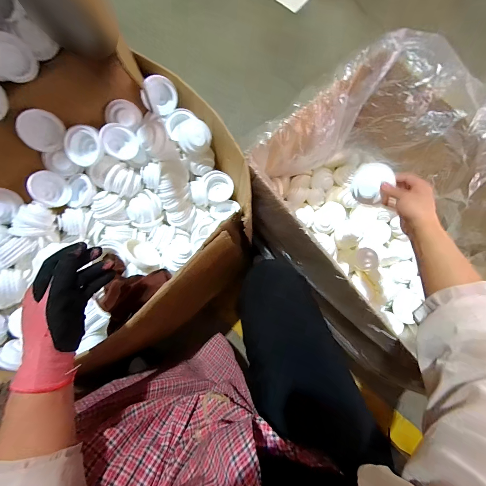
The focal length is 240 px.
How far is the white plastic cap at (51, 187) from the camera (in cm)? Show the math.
Opposite edges: (26, 188), (71, 188)
Physical size ~ 9.4 cm
Size in the image = 71 - 26 = 45 px
Depth = focal length * physical size / size in the image = 240 * 9.4 / 45 = 50.1 cm
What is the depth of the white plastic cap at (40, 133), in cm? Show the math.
Opposite edges: (15, 130), (66, 130)
Physical size ~ 9.8 cm
Size in the image = 66 - 15 = 51 px
Depth = focal length * physical size / size in the image = 240 * 9.8 / 51 = 46.1 cm
